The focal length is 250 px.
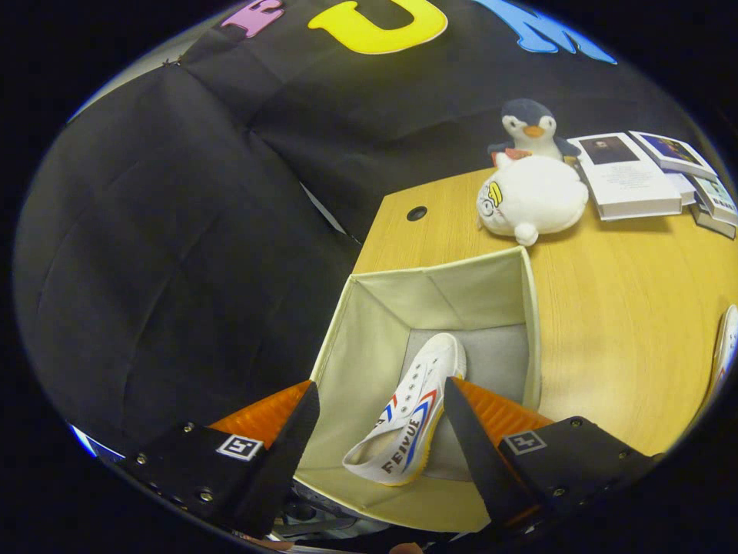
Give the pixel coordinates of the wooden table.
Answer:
[619,308]

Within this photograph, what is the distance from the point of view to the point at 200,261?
0.61 metres

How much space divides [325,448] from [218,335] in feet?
1.94

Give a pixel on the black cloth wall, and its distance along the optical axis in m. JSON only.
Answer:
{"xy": [188, 223], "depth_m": 0.575}

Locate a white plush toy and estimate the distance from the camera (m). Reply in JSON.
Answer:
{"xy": [533, 198], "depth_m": 0.292}

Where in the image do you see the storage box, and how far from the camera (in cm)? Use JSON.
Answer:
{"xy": [373, 338], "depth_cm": 29.6}

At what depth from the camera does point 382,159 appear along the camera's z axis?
70.4 centimetres

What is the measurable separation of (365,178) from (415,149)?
21.9 cm

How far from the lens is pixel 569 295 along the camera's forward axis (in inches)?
10.49

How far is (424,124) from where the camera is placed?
0.55 m

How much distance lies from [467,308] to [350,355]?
145 mm

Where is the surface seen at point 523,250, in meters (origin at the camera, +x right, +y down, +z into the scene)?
(0.121, -0.025, 0.172)

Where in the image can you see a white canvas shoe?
(411, 420)

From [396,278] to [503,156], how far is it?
341 millimetres

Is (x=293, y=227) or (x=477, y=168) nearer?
(x=477, y=168)

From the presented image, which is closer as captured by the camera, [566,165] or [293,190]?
[566,165]

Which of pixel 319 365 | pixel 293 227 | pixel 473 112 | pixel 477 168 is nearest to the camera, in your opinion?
pixel 319 365

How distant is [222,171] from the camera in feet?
2.12

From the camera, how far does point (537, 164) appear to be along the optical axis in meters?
0.29

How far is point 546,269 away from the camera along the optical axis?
12.22 inches

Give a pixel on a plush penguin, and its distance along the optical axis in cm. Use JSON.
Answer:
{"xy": [529, 127], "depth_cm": 28.5}

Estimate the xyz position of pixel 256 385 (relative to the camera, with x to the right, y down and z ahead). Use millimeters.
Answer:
(-373, 400, 694)

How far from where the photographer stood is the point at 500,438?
6.9cm
